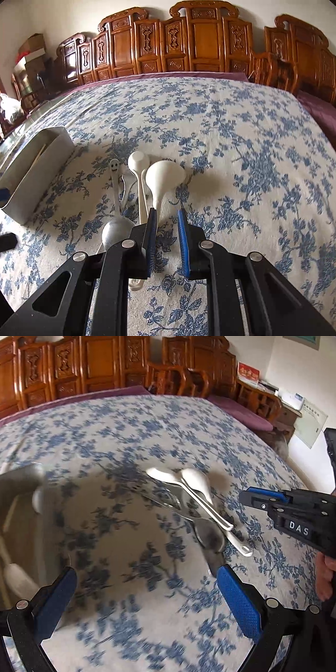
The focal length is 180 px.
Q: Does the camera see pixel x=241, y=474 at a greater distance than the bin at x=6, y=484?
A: yep
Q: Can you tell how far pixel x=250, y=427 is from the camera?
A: The depth is 93.5 centimetres.
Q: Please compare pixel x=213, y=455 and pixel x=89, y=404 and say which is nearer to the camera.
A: I'd say pixel x=213, y=455.
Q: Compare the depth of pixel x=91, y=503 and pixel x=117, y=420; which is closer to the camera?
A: Pixel x=91, y=503, by the look of it.
